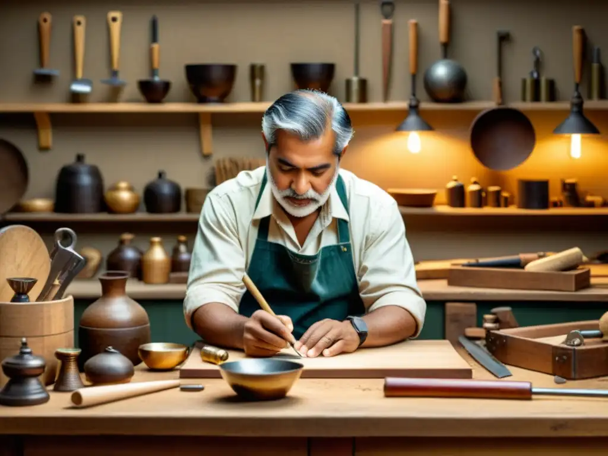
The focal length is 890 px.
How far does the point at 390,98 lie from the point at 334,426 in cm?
357

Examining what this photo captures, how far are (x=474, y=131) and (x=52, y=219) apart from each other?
2517mm

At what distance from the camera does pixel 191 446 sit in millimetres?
2064

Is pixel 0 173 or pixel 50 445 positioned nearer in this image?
pixel 50 445

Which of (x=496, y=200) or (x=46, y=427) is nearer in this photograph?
(x=46, y=427)

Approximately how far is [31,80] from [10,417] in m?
3.78

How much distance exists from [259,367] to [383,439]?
1.16 ft

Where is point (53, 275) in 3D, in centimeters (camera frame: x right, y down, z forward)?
(-65, 12, 229)

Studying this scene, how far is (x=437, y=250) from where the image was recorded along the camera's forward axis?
17.9 feet

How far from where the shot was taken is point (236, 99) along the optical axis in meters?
5.36

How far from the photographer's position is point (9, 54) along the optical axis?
5398 millimetres

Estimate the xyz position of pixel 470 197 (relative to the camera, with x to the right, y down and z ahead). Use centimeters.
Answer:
(98, -18, 520)

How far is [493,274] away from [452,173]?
1.12m

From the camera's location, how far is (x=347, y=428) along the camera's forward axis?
201 centimetres

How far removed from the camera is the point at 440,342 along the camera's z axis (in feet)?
9.12

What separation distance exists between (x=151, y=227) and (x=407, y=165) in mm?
1625

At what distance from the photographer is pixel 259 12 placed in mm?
5328

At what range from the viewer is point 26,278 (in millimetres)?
2340

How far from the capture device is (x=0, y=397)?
2121mm

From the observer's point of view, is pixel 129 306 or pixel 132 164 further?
pixel 132 164

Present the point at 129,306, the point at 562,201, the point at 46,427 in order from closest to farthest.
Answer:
the point at 46,427, the point at 129,306, the point at 562,201

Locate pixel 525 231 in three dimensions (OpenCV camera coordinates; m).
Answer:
(1.35, 0.02, 5.42)

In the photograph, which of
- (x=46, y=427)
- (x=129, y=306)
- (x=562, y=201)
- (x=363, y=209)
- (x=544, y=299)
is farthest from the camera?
(x=562, y=201)
